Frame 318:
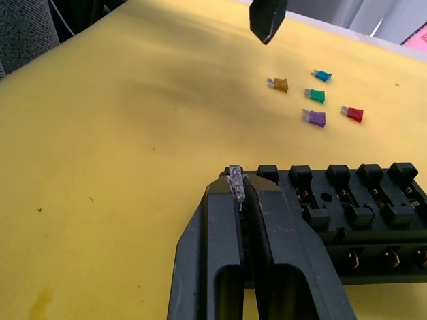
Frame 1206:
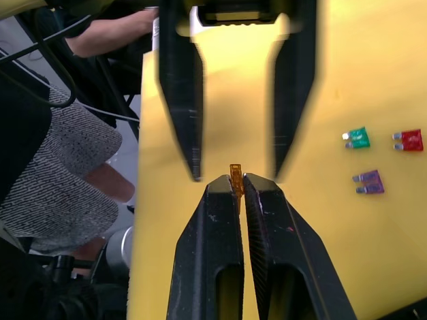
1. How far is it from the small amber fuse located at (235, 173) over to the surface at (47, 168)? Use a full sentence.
The straight-line distance between the small amber fuse located at (235, 173) and the surface at (47, 168) is 527 mm.
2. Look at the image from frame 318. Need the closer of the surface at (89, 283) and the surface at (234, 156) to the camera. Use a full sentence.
In the comparison between the surface at (89, 283) and the surface at (234, 156), the closer to the camera is the surface at (89, 283).
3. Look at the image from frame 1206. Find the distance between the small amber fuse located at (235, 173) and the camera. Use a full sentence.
The distance from the camera to the small amber fuse located at (235, 173) comes out to 99 mm.
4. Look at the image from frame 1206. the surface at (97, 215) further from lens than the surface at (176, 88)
Yes
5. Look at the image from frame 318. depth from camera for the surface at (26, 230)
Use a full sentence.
In camera coordinates, the surface at (26, 230) has a depth of 106 mm.
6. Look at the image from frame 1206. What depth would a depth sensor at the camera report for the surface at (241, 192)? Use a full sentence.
The camera sees the surface at (241, 192) at a depth of 93 mm.
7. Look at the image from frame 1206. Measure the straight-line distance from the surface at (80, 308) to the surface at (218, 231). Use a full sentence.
The surface at (80, 308) and the surface at (218, 231) sit about 340 mm from each other.
